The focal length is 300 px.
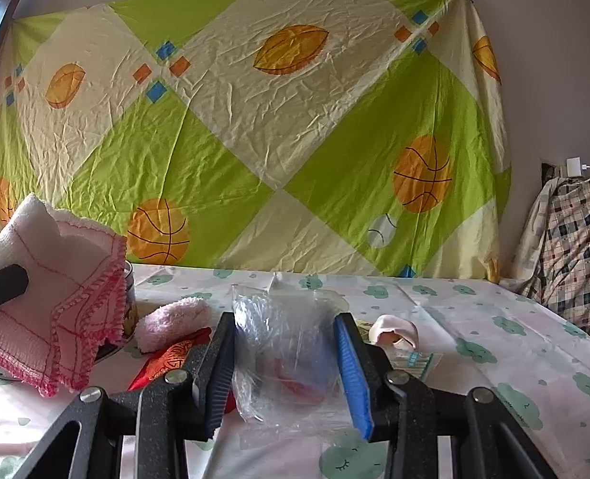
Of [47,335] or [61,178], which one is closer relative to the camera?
[47,335]

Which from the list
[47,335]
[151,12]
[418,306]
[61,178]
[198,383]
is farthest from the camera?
[61,178]

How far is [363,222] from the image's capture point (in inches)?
22.54

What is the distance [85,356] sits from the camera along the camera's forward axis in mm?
125

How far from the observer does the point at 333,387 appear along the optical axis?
107mm

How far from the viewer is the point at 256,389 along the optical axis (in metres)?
0.10

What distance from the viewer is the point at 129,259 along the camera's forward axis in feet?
1.88

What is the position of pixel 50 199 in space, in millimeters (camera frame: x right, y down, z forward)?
(-598, -103, 530)

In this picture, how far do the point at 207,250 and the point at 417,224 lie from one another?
1.417 feet

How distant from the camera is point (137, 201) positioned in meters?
0.54

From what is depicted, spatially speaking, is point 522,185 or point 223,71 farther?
point 522,185

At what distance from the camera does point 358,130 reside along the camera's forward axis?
0.53 meters

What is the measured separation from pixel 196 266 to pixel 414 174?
486 millimetres

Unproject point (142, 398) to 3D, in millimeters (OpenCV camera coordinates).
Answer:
(-40, 42, 61)

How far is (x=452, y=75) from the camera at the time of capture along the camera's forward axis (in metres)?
0.50

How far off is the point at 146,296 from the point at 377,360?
42.7cm

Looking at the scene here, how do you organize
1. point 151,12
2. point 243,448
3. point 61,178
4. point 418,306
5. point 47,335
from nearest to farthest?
point 47,335
point 243,448
point 418,306
point 151,12
point 61,178

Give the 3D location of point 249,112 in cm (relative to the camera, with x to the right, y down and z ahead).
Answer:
(-8.5, -24.1, 51.4)

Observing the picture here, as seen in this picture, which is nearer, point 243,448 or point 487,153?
point 243,448

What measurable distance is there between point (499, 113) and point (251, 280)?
64.7cm

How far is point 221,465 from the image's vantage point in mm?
136

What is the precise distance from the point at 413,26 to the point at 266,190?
502mm

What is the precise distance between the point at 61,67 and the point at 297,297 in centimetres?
83.6
